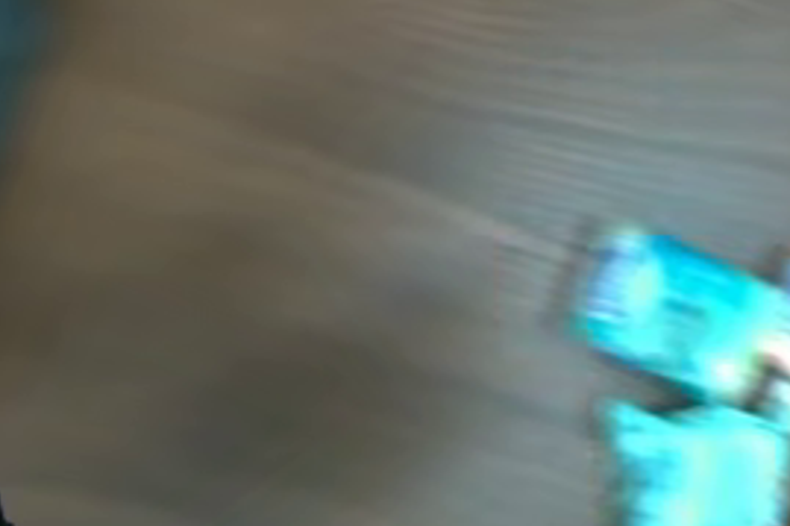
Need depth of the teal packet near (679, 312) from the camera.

~38.4 cm

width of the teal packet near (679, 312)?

~5.1 cm

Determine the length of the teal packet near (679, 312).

~7.4 cm

